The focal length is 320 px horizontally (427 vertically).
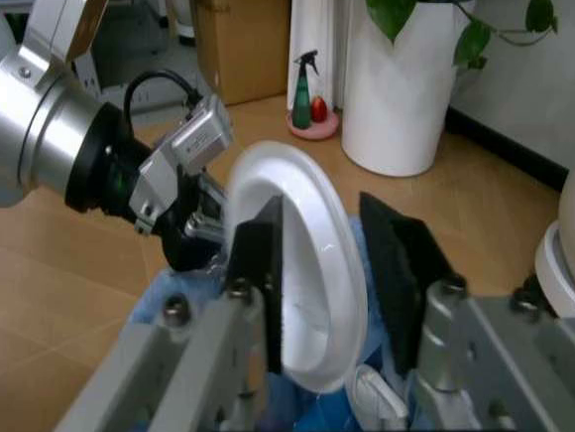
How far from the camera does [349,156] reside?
1182 mm

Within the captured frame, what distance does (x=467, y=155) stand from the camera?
3.984ft

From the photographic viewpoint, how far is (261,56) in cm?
147.2

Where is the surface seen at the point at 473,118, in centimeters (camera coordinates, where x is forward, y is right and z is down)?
(128.5, 75.3, -29.5)

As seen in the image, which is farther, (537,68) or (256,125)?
(256,125)

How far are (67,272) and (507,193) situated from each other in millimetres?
1324

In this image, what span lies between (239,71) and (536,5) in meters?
1.087

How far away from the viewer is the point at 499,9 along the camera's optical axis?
1127 mm

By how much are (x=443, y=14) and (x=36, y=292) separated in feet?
3.878

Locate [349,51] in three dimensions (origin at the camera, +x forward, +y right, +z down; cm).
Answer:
(109.5, 21.3, -42.3)

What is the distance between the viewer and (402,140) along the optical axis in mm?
1050

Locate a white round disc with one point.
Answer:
(307, 273)

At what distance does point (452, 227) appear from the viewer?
0.936 metres

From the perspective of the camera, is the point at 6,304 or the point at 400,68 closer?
the point at 6,304

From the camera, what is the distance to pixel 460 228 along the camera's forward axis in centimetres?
93.6

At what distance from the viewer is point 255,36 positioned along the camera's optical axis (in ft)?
4.672

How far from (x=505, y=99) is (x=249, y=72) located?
104.1cm

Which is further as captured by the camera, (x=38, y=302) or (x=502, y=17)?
(x=502, y=17)
